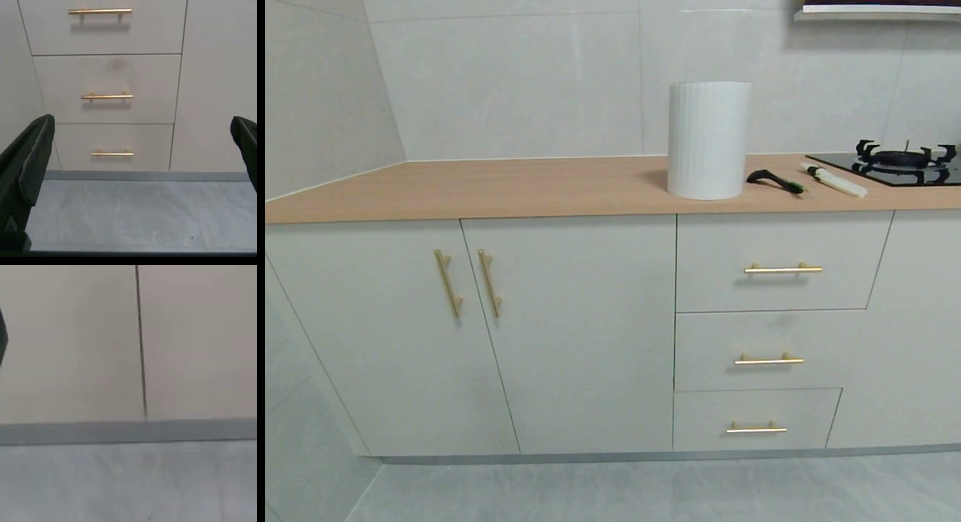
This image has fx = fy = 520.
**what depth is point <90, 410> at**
869 mm

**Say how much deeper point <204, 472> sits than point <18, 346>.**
137 mm

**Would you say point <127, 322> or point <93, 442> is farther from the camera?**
Point <93, 442>

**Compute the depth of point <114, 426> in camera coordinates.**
947 mm

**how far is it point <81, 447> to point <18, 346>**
271 mm

